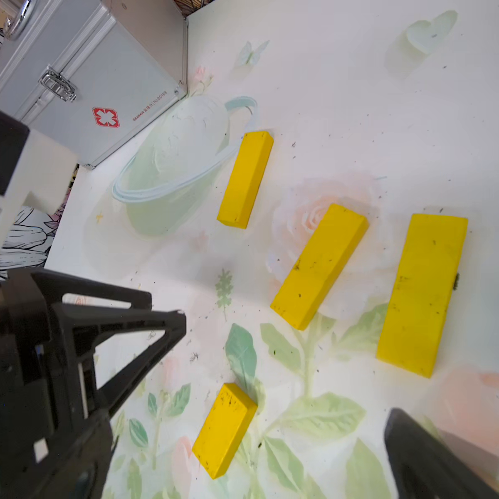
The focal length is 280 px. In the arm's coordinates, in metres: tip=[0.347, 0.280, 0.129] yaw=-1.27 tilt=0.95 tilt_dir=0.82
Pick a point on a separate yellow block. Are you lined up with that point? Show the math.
Separate yellow block: at (225, 427)
Going straight down, the gripper lands at: (350, 390)
Offset right in the picture ≈ -0.097 m
Offset up in the picture ≈ -0.030 m
Picture right, in the arm's axes = (cos(yaw), sin(yaw)) = (cos(-1.27), sin(-1.27)) = (0.296, -0.955)
Picture up, in the arm's axes = (-sin(yaw), cos(yaw)) = (0.955, 0.296)
Move = offset right * picture right + offset up * picture up = -0.097 * (0.296, -0.955) + (-0.030) * (0.955, 0.296) = (-0.057, 0.084) m
Goal = tip + move = (0.347, 0.280) + (-0.057, 0.084) = (0.290, 0.364) m
Length of the move = sqrt((-0.057)^2 + 0.084^2) = 0.102 m
Lined up (within 0.02 m)? 0.102 >= 0.02, so no
